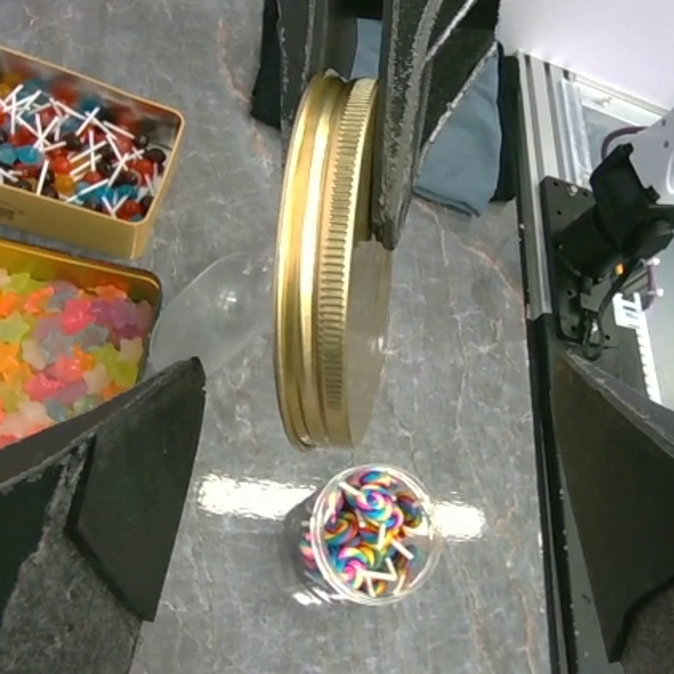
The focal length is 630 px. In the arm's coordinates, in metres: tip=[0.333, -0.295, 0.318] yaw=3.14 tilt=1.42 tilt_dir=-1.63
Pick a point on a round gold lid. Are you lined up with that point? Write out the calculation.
Round gold lid: at (333, 273)
Going straight down, the gripper lands at: (218, 552)
Offset right in the image ≈ -0.023 m, after correcting for the viewing angle (in raw pixels, the point is right of the landing spot)
Offset up in the image ≈ -0.005 m, after correcting for the viewing angle (in raw pixels, the point is above the landing spot)
Image right, in the arm's axes = (cos(yaw), sin(yaw)) = (cos(3.14), sin(3.14)) = (-1.000, 0.002)
Image up, in the arm's axes = (-sin(yaw), cos(yaw)) = (-0.002, -1.000)
Move = offset right × image right + offset up × image up = -0.023 × (-1.000, 0.002) + (-0.005) × (-0.002, -1.000) = (0.023, 0.005) m
New position = tip + move = (0.333, -0.295) + (0.023, 0.005) = (0.356, -0.290) m
Distance to move = √(0.023² + 0.005²) = 0.024 m
Lined up (within 0.02 m)? 0.024 ≥ 0.02, so no
